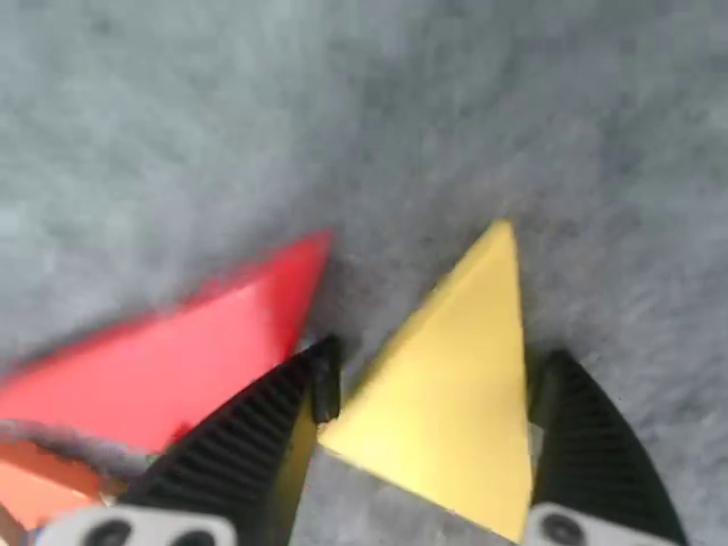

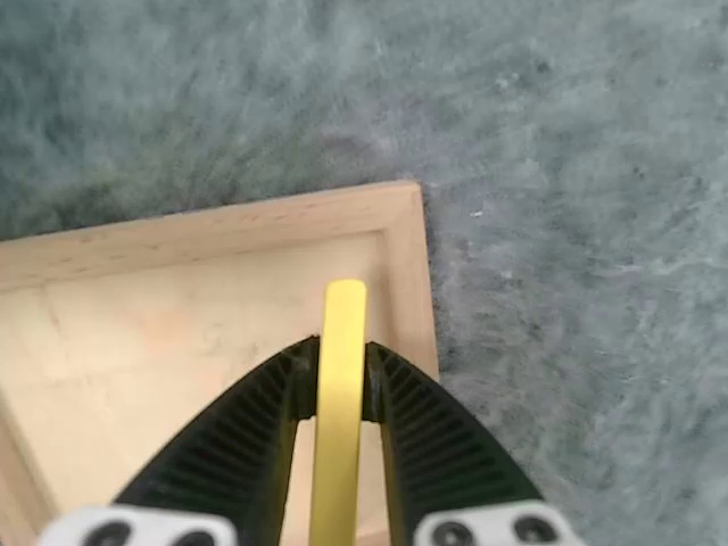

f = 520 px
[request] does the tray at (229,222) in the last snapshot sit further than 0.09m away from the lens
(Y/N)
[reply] Y
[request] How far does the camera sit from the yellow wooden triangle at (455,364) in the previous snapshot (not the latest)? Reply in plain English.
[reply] Looking through the camera, the yellow wooden triangle at (455,364) in the previous snapshot (not the latest) is about 0.109m away.
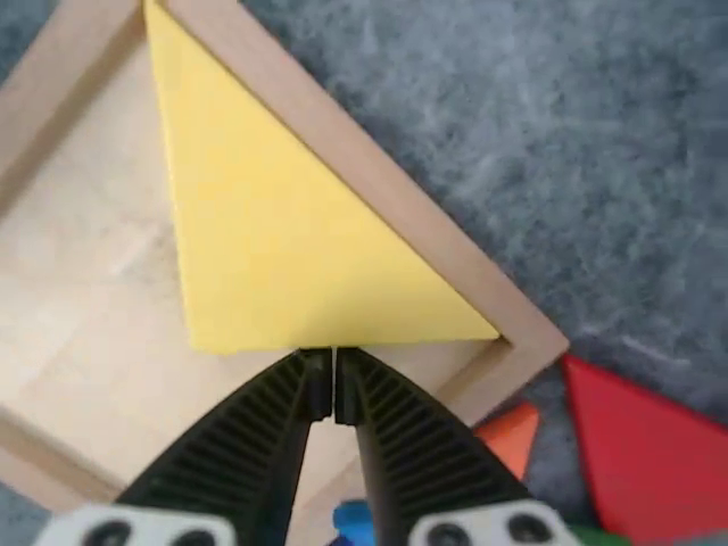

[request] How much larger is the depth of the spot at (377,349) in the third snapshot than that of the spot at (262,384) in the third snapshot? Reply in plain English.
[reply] Relative to the spot at (262,384) in the third snapshot, the spot at (377,349) in the third snapshot is further back by 0.028m.
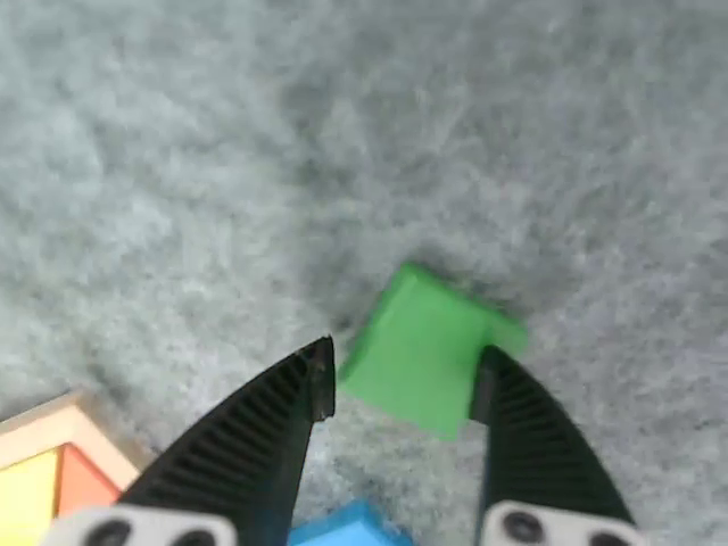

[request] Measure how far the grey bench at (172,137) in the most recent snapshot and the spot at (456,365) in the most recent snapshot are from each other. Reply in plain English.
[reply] The distance of the grey bench at (172,137) in the most recent snapshot from the spot at (456,365) in the most recent snapshot is about 0.080m.
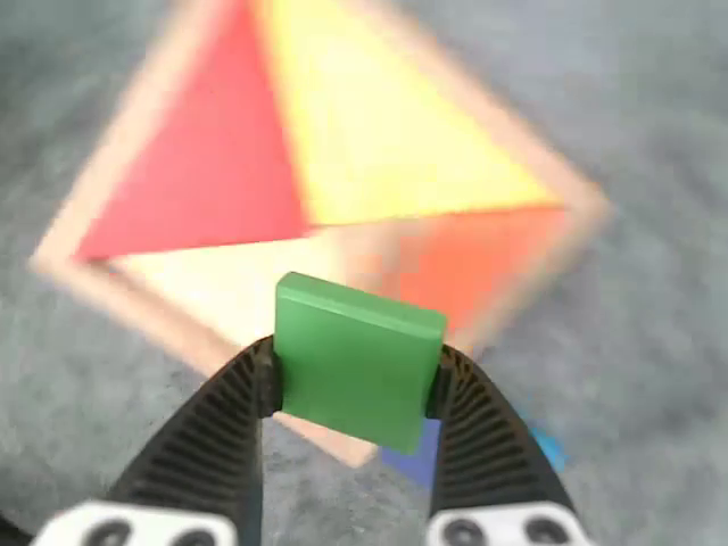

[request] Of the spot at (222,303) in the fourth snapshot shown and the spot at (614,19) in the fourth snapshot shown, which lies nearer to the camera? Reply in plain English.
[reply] Of the two, the spot at (222,303) in the fourth snapshot shown and the spot at (614,19) in the fourth snapshot shown, the one nearest the camera is the spot at (614,19) in the fourth snapshot shown.
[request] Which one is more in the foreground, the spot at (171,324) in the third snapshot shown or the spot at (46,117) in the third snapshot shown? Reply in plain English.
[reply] From the camera's viewpoint, the closer of the spot at (171,324) in the third snapshot shown and the spot at (46,117) in the third snapshot shown is the spot at (46,117) in the third snapshot shown.
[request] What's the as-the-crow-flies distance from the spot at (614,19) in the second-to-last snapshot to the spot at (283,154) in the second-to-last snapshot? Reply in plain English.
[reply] The spot at (614,19) in the second-to-last snapshot and the spot at (283,154) in the second-to-last snapshot are 0.064m apart.
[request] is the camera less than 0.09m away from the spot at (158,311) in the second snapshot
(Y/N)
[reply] N
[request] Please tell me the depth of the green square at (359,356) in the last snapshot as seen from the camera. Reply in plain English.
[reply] Measured from the camera, the green square at (359,356) in the last snapshot is 0.108m away.
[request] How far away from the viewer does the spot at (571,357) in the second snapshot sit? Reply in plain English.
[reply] Measured from the camera, the spot at (571,357) in the second snapshot is 0.170m away.
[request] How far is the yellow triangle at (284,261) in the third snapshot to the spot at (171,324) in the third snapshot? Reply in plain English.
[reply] Taking depth into account, the yellow triangle at (284,261) in the third snapshot and the spot at (171,324) in the third snapshot are 0.035m apart.
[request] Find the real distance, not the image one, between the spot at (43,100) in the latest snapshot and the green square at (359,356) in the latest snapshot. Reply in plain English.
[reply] The segment joining the spot at (43,100) in the latest snapshot and the green square at (359,356) in the latest snapshot has a length of 0.116m.
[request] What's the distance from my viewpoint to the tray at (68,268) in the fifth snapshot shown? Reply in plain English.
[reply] The camera sees the tray at (68,268) in the fifth snapshot shown at a depth of 0.151m.
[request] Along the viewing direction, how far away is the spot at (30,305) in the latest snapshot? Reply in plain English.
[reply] The spot at (30,305) in the latest snapshot has a depth from the camera of 0.167m.
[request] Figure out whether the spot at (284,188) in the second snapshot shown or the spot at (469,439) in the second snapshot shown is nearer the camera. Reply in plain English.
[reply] For the spot at (469,439) in the second snapshot shown versus the spot at (284,188) in the second snapshot shown, closer to the camera is the spot at (469,439) in the second snapshot shown.
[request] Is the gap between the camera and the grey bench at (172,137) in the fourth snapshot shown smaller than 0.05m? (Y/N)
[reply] N
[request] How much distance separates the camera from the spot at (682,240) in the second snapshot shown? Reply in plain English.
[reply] Measured from the camera, the spot at (682,240) in the second snapshot shown is 0.163m away.
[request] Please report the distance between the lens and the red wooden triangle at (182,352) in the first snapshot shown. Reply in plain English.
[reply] In camera coordinates, the red wooden triangle at (182,352) in the first snapshot shown has a depth of 0.118m.
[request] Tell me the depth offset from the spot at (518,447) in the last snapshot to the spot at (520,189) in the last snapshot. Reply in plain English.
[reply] The extra depth of the spot at (520,189) in the last snapshot over the spot at (518,447) in the last snapshot is 0.059m.
